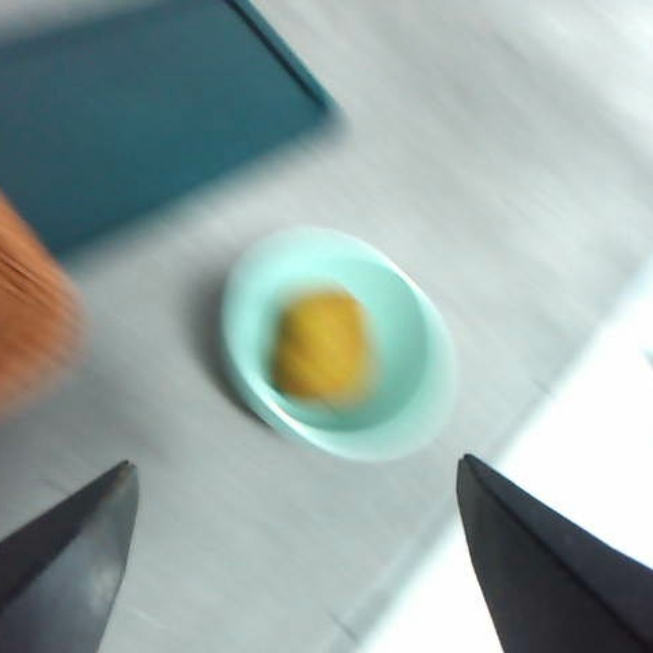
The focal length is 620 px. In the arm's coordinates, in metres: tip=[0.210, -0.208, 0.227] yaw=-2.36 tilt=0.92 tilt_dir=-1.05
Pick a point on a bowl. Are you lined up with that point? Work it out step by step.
Bowl: at (406, 408)
Spot straight below the gripper: (165, 597)
Gap right in the image: about 0.116 m
Gap up in the image: about 0.094 m
Image right, in the arm's axes = (cos(yaw), sin(yaw)) = (cos(-2.36), sin(-2.36)) = (-0.710, -0.704)
Image up, in the arm's axes = (-sin(yaw), cos(yaw)) = (0.704, -0.710)
Move = gap right * image right + gap up * image up = 0.116 * (-0.710, -0.704) + 0.094 * (0.704, -0.710) = (-0.016, -0.148) m
New position = tip + move = (0.210, -0.208) + (-0.016, -0.148) = (0.194, -0.356) m
Distance to move = sqrt((-0.016)^2 + (-0.148)^2) = 0.149 m
Lined up (within 0.02 m)? 0.149 >= 0.02, so no
